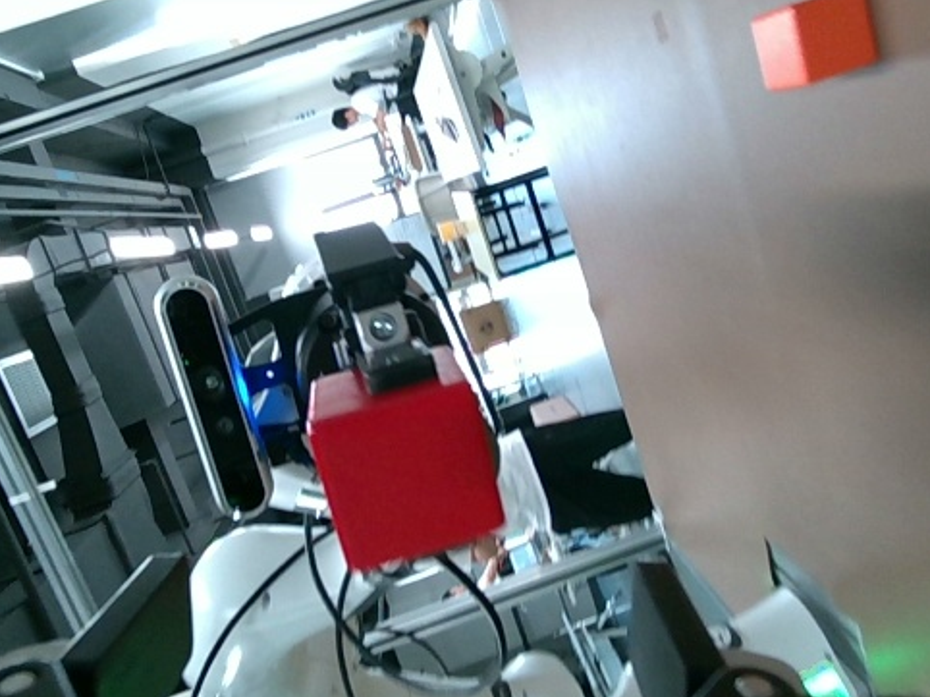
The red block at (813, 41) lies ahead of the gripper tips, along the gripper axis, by 12.4 in.
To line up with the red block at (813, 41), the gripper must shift right.
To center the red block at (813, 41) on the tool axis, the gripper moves 8.9 in right and 7.4 in up.
